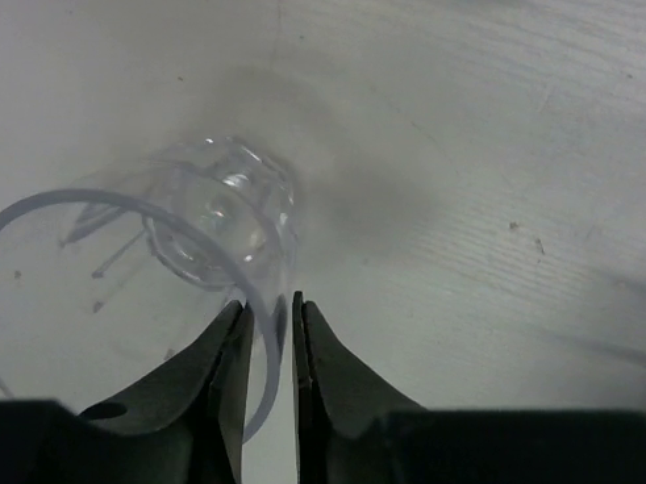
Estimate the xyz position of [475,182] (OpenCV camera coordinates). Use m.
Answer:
(0.053, -0.021, 0.184)

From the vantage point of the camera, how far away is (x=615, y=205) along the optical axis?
0.586 feet

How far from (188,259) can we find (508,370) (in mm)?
140

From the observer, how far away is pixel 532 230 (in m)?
0.187

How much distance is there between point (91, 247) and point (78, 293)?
0.026 meters

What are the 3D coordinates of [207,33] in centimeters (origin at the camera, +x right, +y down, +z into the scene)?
(-4.1, -7.4, 18.1)

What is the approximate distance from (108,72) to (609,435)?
0.658 feet

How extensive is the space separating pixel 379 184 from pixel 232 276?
7.1 cm

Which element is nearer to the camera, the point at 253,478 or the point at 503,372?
the point at 503,372

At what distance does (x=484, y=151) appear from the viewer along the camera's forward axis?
18.0cm

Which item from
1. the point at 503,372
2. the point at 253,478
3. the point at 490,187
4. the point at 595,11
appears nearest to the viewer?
the point at 595,11

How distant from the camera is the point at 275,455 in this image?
245 mm

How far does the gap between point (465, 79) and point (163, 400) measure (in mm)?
142

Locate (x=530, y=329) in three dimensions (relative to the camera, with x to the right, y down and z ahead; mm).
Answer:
(80, 34, 200)

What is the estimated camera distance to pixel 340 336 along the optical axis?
216 millimetres

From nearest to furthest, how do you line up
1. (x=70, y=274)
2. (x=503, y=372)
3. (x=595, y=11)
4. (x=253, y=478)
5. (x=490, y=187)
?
(x=595, y=11) → (x=490, y=187) → (x=503, y=372) → (x=70, y=274) → (x=253, y=478)

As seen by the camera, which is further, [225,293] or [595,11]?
[225,293]

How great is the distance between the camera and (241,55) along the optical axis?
18.2 cm

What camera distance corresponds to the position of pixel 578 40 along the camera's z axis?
0.536 feet

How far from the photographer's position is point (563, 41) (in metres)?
0.164

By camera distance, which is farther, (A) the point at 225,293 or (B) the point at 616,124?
(A) the point at 225,293

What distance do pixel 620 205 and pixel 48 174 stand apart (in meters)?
0.221

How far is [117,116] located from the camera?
198 mm
